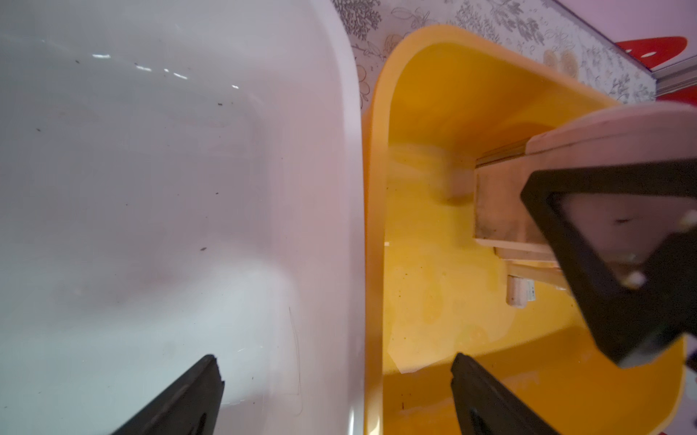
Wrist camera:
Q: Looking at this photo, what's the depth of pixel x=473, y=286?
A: 8.3 inches
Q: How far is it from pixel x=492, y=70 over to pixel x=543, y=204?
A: 2.8 inches
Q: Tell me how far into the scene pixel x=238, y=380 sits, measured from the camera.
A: 5.4 inches
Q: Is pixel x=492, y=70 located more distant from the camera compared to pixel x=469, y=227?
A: No
